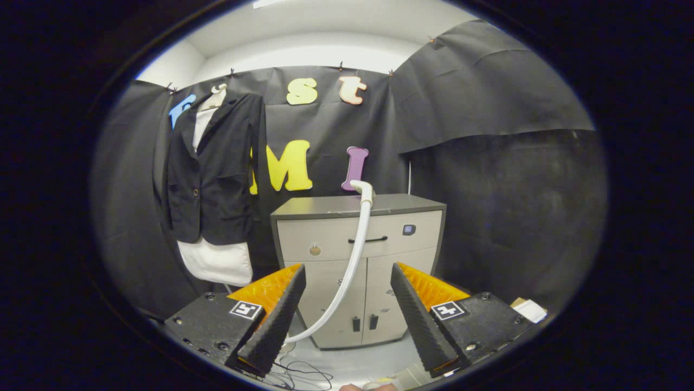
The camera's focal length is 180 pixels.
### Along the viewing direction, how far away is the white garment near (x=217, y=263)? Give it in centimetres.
~40.4 centimetres.

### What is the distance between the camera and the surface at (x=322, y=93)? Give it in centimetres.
~90.5 centimetres.

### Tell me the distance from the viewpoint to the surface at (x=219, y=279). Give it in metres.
~0.407 metres.

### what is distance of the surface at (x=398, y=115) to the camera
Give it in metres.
~0.966 metres.

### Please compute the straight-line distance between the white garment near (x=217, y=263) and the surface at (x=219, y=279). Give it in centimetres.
~8.5 centimetres.

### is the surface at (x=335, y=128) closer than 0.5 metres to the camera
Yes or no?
No.

